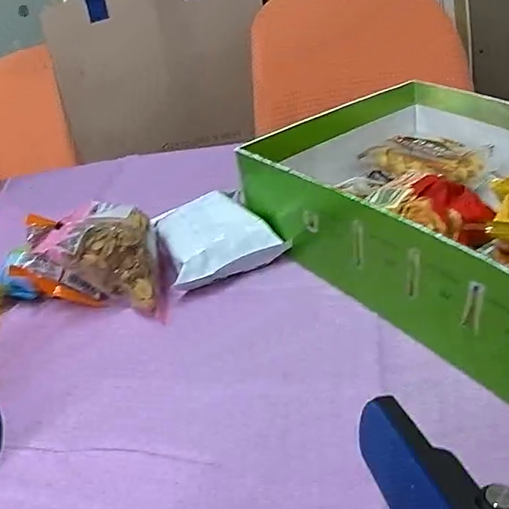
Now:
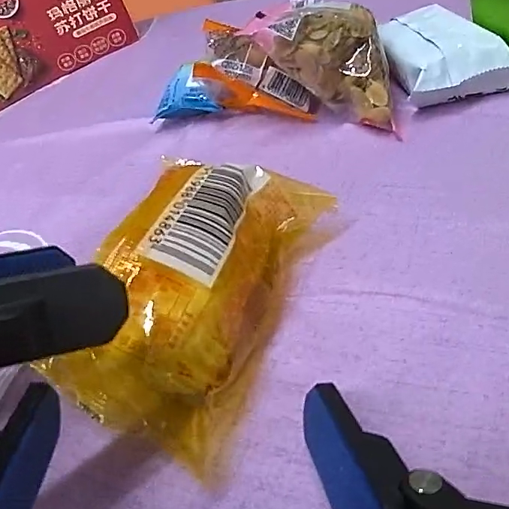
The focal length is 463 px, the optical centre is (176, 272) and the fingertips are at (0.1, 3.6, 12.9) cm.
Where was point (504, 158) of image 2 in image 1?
[243, 333]
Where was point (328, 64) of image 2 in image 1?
[105, 269]
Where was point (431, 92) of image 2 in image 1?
[191, 282]
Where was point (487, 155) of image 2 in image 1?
[229, 332]
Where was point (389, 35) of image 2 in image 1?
[167, 228]
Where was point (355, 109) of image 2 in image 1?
[130, 299]
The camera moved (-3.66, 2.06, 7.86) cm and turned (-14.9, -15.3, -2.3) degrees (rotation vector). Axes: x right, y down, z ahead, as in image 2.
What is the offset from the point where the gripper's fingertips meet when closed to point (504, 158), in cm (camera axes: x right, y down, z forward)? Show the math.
In image 1: (243, 333)
Lens distortion: too large to triangulate
Depth by eye ≈ 15.5 cm
Right of the camera ≈ 13.8 cm
Down from the camera ≈ -4.8 cm
From the fingertips = (right, down, depth) - fingertips = (13.8, -4.8, 15.5) - (0.1, 3.6, 12.9) = (13.7, -8.4, 2.6) cm
Between the fingers? no
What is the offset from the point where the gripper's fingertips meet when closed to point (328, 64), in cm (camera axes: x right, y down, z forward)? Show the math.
In image 1: (105, 269)
Lens distortion: too large to triangulate
Depth by eye ≈ 18.5 cm
Right of the camera ≈ 6.8 cm
Down from the camera ≈ -9.3 cm
From the fingertips = (right, down, depth) - fingertips = (6.8, -9.3, 18.5) - (0.1, 3.6, 12.9) = (6.7, -12.9, 5.6) cm
Between the fingers? no
